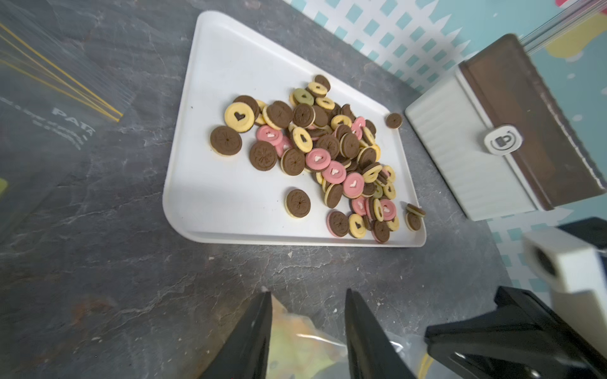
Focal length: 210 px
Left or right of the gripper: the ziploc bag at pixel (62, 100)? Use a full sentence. To center on the ziploc bag at pixel (62, 100), the arm must translate left.
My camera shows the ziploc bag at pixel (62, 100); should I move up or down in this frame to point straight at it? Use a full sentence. To be aimed dead at the ziploc bag at pixel (62, 100), I should move in my camera view up.
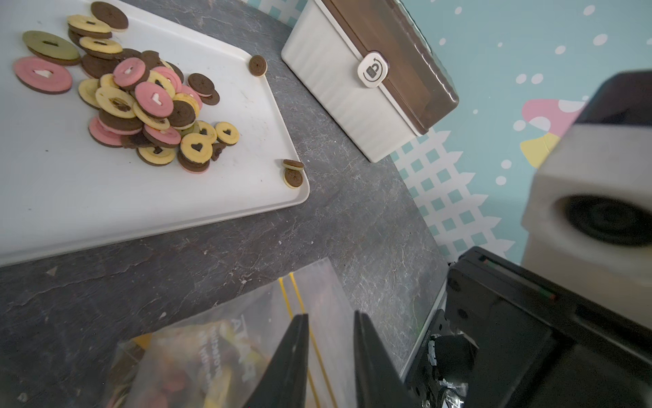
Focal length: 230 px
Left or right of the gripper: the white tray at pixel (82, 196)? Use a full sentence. To center on the white tray at pixel (82, 196), the arm must translate left.
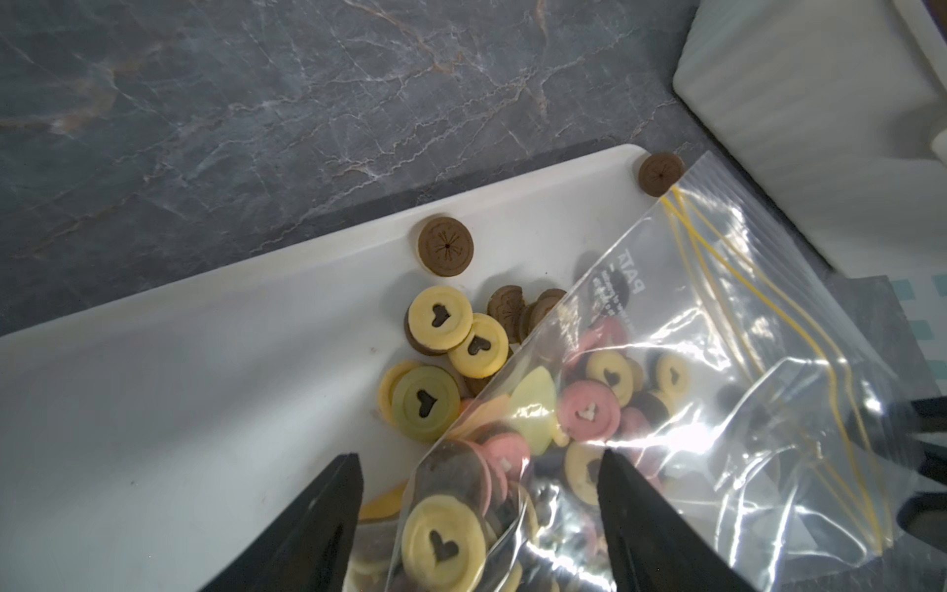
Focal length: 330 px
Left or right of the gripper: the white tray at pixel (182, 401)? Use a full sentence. To center on the white tray, the arm must translate left.
